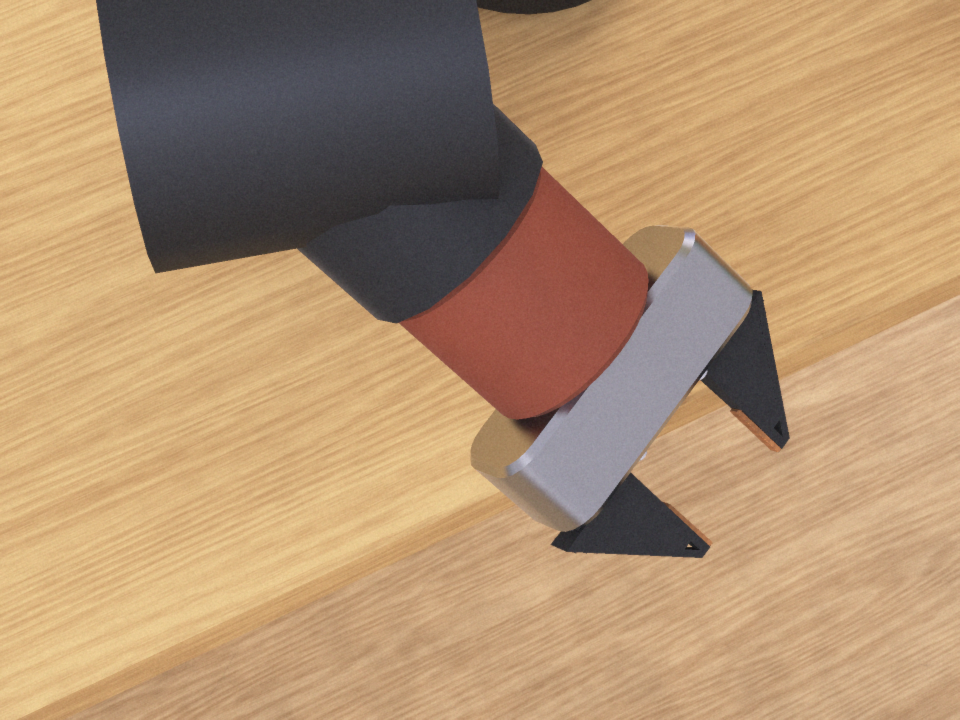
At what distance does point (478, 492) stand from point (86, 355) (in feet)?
0.574

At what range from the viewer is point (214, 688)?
5.441 feet

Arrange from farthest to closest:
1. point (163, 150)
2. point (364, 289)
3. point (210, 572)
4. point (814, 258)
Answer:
point (814, 258) > point (210, 572) > point (364, 289) > point (163, 150)

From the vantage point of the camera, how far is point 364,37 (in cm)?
54.4

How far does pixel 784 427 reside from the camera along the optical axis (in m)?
0.670

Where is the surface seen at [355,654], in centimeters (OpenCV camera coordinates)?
(-10.8, 25.6, 167.2)

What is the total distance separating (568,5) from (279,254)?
0.583 feet

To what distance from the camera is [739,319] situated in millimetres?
635

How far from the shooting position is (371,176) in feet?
1.831

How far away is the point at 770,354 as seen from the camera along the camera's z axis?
2.172 ft

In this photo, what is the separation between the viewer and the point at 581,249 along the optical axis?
0.601 metres

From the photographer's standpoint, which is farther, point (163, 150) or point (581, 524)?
point (581, 524)

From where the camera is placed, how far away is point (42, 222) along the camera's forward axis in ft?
2.727

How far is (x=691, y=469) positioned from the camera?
1.748 m

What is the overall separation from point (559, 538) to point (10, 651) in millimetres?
242

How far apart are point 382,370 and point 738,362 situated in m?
0.196

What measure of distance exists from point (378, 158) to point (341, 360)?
0.855ft

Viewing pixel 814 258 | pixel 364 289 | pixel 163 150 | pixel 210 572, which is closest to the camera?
pixel 163 150

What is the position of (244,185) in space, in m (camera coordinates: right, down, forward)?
(-0.067, -0.050, 0.550)

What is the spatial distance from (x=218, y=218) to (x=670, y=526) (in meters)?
0.196

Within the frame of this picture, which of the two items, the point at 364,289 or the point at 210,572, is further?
the point at 210,572

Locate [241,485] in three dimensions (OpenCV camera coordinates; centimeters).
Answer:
(-9.7, 5.1, 78.2)

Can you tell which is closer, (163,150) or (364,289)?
(163,150)
